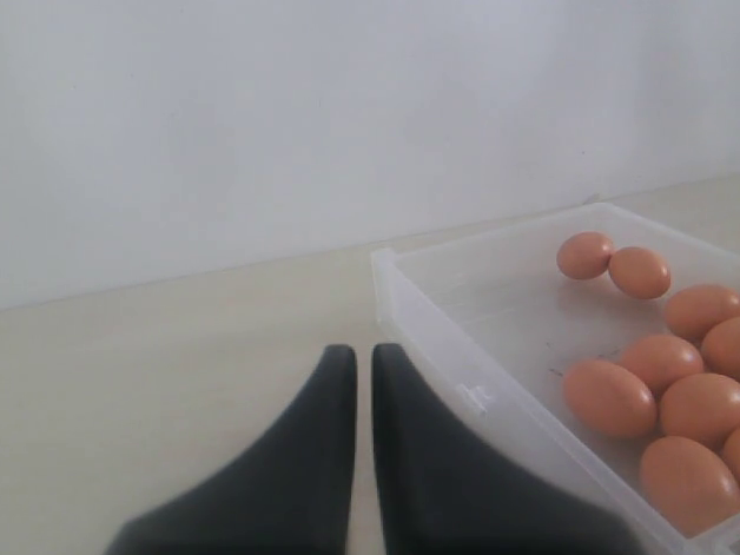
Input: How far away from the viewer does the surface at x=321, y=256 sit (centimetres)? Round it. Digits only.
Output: 67
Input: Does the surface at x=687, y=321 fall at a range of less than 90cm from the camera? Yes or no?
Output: Yes.
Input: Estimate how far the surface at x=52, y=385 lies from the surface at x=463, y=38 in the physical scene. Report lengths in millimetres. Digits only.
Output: 506
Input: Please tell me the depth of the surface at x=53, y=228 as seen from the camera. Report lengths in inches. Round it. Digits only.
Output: 23
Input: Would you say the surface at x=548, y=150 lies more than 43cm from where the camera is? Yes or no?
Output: Yes.
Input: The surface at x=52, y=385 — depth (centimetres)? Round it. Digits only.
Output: 51
